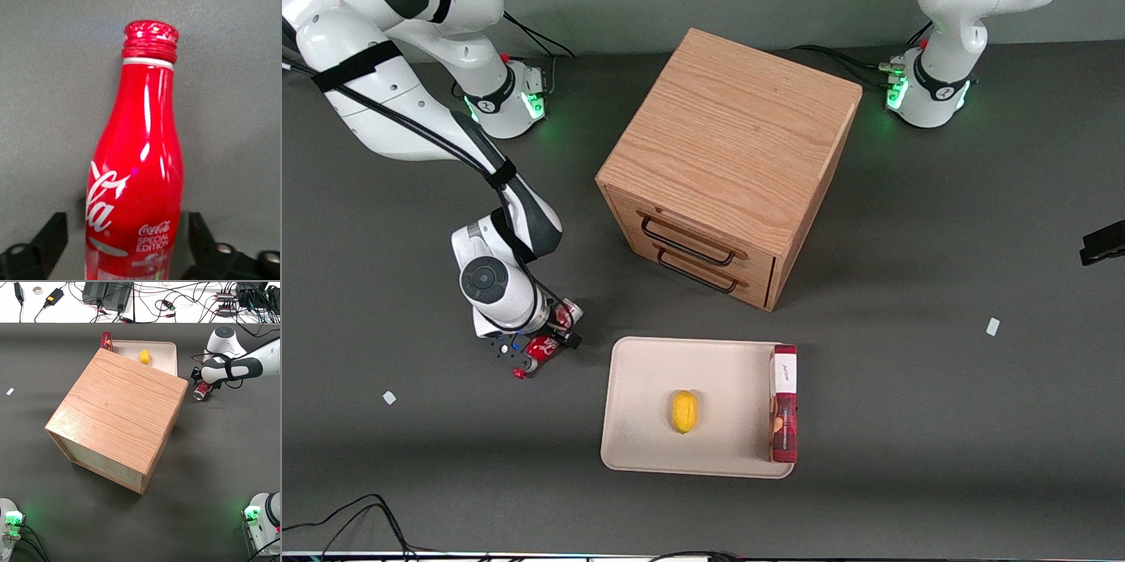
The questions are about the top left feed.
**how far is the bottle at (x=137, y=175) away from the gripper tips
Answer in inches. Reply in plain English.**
Distance from the claw tips to the bottle at (x=137, y=175) is estimated at 2.5 in.

